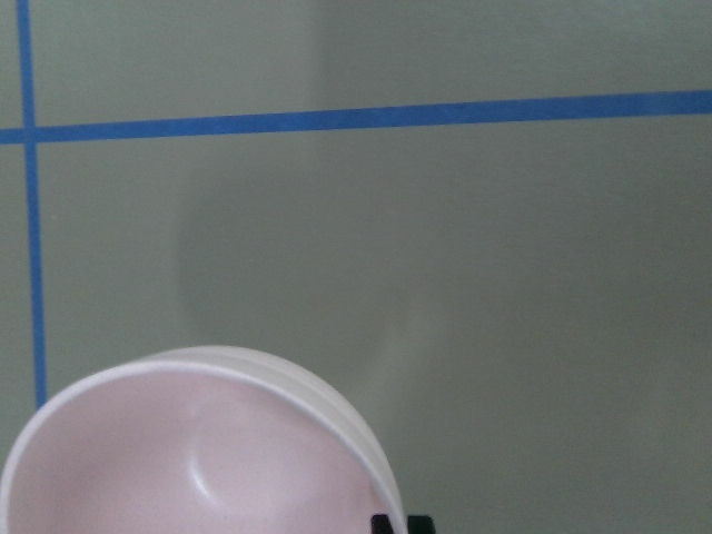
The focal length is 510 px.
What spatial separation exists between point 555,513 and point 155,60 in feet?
1.046

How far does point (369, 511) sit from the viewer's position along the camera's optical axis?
184 millimetres

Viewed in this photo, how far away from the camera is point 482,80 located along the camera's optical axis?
0.241 meters

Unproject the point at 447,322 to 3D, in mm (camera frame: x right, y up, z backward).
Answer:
(45, -28, -255)

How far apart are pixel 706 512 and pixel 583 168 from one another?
163 millimetres

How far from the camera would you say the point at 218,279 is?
29.0 centimetres

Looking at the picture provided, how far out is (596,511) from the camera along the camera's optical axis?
0.242 metres

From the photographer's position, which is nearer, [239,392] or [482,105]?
[239,392]

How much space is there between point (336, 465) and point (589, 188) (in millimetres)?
162

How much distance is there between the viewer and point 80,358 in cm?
32.3

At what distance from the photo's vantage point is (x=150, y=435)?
18.5cm

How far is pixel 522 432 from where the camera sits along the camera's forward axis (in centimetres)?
24.9

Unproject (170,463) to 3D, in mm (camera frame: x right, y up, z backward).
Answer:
(-69, -74, -192)

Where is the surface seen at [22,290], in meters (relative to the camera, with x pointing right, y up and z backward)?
(-0.217, -0.017, -0.333)

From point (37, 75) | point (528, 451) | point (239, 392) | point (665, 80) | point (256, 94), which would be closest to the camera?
point (239, 392)

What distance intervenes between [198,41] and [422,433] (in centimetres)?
24.2

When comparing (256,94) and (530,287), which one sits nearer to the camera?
(530,287)

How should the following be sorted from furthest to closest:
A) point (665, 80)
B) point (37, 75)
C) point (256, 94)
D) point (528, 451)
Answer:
1. point (37, 75)
2. point (256, 94)
3. point (528, 451)
4. point (665, 80)

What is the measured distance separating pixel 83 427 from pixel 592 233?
218mm

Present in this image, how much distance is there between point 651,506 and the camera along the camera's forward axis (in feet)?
0.768

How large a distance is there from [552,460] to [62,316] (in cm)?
29.7

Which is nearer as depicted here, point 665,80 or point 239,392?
point 239,392

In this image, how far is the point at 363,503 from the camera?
185 millimetres
